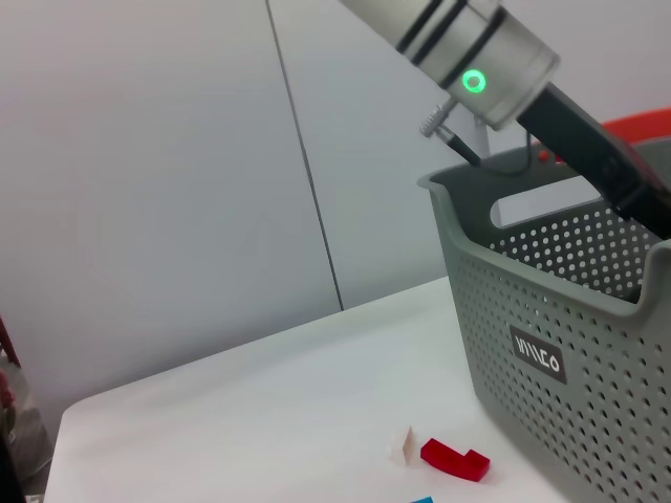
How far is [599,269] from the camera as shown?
22.88 inches

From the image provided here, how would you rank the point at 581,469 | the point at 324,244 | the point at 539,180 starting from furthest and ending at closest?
the point at 324,244 > the point at 539,180 > the point at 581,469

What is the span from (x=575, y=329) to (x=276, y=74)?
0.59 metres

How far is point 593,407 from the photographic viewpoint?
34.1 centimetres

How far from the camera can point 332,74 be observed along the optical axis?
82.9 centimetres

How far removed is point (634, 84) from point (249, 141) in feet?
1.63

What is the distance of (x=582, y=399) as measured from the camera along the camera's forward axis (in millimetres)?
349

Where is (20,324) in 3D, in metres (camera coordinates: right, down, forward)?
(-0.403, 0.089, 0.802)

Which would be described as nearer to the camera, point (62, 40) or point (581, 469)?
point (581, 469)

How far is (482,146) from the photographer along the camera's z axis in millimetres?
878

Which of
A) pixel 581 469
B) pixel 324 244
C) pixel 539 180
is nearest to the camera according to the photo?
pixel 581 469

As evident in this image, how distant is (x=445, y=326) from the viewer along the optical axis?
28.61 inches

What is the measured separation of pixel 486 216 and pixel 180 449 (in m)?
0.36

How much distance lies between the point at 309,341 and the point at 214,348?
0.16m

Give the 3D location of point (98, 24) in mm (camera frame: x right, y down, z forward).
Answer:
(-287, -268, 752)

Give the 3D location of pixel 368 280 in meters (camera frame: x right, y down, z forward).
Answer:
(0.037, 0.039, 0.905)

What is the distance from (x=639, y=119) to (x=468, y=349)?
253 millimetres

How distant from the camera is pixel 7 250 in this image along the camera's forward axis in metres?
0.78

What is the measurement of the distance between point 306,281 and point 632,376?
613mm

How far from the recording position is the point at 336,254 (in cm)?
88.6

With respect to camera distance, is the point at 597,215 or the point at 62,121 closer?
the point at 597,215

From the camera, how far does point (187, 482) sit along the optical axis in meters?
0.55
